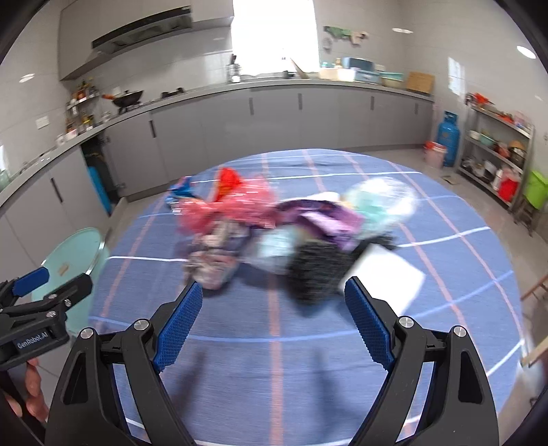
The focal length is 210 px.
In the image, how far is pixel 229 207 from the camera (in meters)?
0.20

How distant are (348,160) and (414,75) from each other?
10.364 ft

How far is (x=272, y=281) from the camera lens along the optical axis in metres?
0.20

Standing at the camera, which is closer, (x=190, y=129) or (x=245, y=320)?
(x=245, y=320)

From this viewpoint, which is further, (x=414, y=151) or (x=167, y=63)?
(x=414, y=151)

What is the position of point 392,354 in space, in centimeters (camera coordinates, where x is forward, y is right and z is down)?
(5.5, 4.3, 4.6)

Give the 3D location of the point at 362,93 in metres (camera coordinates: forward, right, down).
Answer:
(1.677, 0.921, -1.322)

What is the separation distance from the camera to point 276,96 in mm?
1532

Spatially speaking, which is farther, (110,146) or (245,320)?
(110,146)

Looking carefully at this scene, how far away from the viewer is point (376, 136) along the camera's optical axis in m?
2.02

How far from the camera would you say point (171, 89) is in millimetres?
1637

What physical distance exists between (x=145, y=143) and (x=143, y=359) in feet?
6.01

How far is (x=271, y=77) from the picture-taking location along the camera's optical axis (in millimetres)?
1873

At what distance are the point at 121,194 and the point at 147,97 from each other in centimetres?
102.1

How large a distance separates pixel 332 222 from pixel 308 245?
32mm

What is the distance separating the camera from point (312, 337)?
15.2 centimetres

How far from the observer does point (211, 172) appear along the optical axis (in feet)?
1.33

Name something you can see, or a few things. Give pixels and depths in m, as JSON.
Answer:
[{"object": "flat white sheet", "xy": [387, 278], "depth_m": 0.151}]
